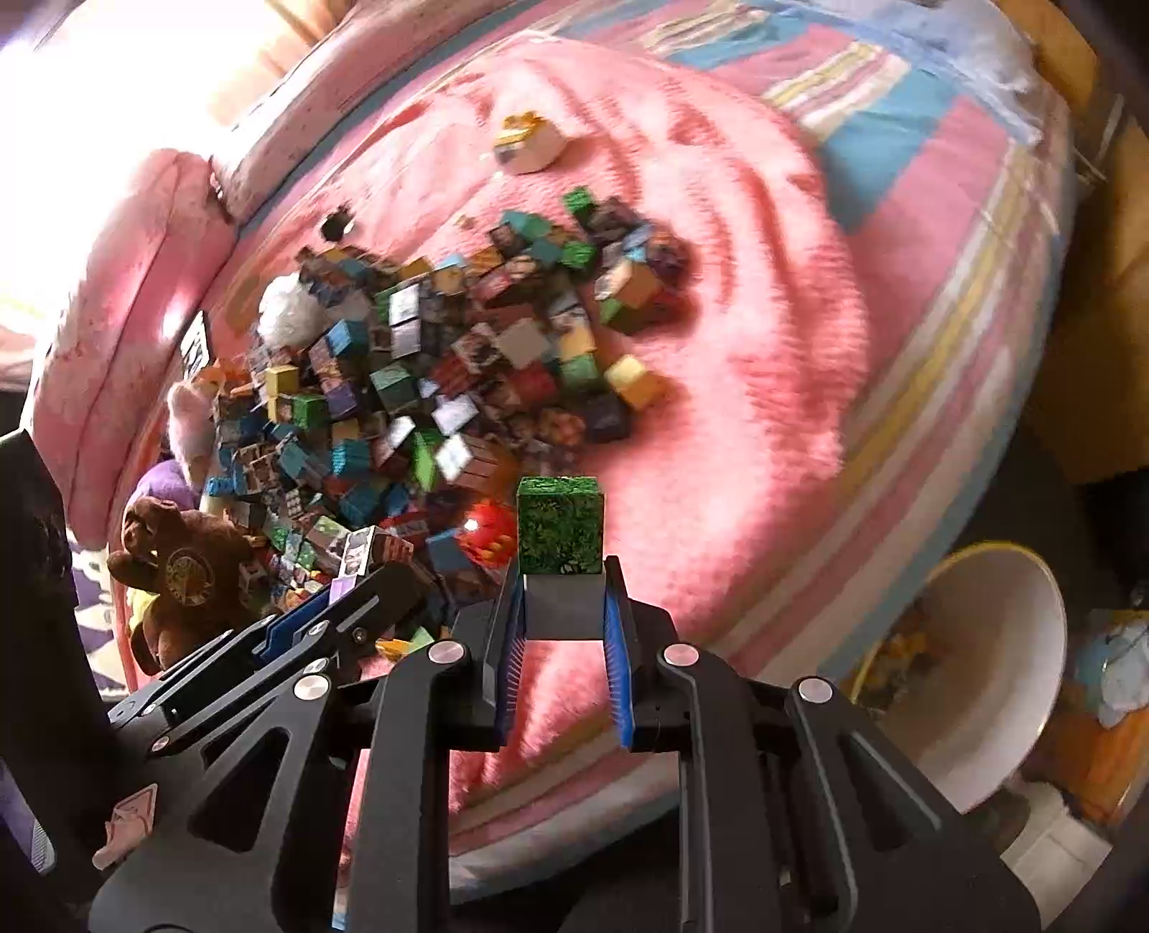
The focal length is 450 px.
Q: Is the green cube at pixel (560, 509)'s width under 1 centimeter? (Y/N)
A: N
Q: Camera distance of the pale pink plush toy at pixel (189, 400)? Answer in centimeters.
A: 33.3 centimeters
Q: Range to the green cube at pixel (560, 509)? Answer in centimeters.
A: 10.7 centimeters
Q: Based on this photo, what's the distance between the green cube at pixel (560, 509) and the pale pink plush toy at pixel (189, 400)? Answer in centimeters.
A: 45.9 centimeters
